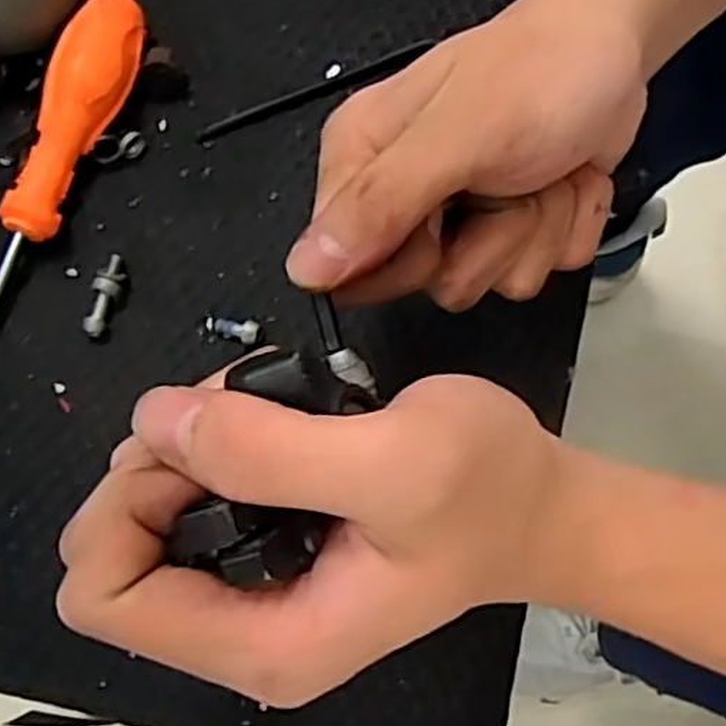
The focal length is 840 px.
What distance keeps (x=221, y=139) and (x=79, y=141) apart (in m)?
0.057

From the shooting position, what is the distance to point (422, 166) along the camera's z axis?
0.703 ft

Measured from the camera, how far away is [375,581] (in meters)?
0.168

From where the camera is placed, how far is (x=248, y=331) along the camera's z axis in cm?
31.6

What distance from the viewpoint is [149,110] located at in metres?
0.352

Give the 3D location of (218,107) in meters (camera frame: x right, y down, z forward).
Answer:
(-0.062, -0.107, 0.353)

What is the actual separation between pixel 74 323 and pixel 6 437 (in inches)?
2.01

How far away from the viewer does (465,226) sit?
0.783ft

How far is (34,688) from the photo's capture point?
0.294 m

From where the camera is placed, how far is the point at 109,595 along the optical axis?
15.9 centimetres

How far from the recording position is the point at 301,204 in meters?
0.342

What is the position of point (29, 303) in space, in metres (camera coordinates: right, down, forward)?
(-0.133, -0.024, 0.324)

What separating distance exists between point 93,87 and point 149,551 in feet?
0.741

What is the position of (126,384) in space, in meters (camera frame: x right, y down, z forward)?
(-0.092, 0.008, 0.317)

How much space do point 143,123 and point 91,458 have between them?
0.144 metres

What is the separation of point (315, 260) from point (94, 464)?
0.136 m

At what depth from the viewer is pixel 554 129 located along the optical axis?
216mm
